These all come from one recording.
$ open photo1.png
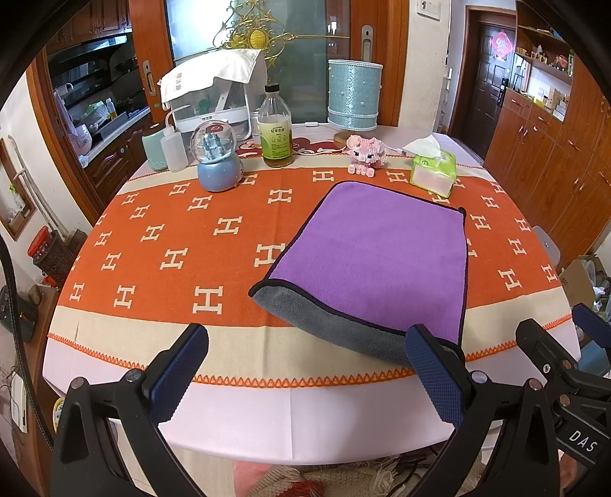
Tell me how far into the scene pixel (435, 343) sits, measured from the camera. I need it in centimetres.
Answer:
8.7
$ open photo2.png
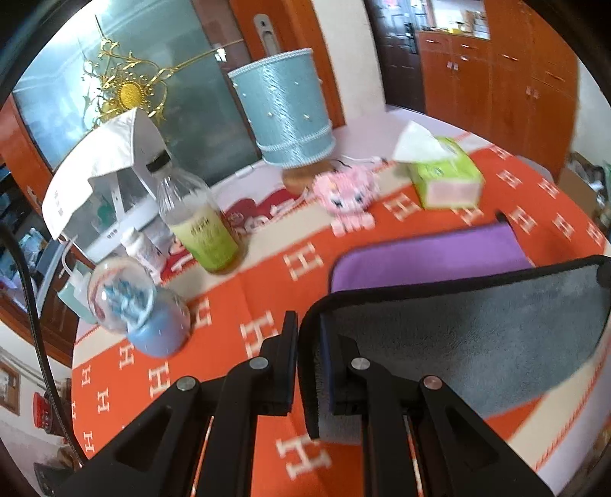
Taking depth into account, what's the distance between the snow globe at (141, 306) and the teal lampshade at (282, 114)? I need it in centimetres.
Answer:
32.5
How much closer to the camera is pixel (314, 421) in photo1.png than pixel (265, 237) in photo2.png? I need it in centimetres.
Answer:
15.4
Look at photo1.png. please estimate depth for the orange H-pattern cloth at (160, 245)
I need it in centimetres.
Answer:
38.5
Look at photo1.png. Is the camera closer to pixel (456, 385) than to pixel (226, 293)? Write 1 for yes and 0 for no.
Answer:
1
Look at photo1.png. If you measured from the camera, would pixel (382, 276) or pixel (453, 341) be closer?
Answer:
pixel (453, 341)
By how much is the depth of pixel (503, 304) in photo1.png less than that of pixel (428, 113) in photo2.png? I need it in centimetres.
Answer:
137.7
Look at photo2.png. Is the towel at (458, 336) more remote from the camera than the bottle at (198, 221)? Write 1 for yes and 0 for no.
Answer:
0
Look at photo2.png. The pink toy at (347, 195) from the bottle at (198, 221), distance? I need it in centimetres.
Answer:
19.0
